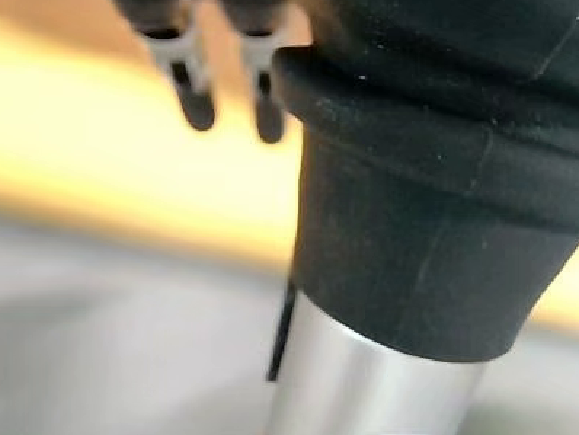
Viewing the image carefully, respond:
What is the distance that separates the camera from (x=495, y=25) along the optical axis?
2.12 inches

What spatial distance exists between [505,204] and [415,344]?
0.037m

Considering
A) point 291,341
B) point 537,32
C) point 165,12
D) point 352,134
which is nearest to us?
point 537,32

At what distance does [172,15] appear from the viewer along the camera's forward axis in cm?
9.7

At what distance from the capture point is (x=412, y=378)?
3.88 inches

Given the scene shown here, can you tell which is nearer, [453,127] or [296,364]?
[453,127]

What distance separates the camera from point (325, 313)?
0.334 ft

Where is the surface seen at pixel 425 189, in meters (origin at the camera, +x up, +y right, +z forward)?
(0.005, 0.023, 0.073)

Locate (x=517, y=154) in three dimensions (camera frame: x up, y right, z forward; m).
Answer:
(0.009, 0.032, 0.062)

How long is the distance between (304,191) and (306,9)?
3.9 centimetres

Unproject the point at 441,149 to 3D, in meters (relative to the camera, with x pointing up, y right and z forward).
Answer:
(0.010, 0.022, 0.064)

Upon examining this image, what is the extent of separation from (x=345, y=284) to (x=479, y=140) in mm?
40

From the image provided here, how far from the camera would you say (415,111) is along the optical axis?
0.211ft

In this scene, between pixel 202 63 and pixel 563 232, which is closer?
pixel 563 232

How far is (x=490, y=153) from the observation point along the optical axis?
0.062 metres

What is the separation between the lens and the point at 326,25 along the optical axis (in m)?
0.067

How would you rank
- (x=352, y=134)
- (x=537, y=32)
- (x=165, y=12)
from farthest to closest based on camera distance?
(x=165, y=12) > (x=352, y=134) > (x=537, y=32)

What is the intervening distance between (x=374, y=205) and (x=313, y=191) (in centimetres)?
1.7

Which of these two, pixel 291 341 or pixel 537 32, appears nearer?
pixel 537 32

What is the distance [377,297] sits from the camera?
84 millimetres

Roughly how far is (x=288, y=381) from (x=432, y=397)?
3.8cm

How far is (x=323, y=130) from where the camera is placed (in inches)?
3.16
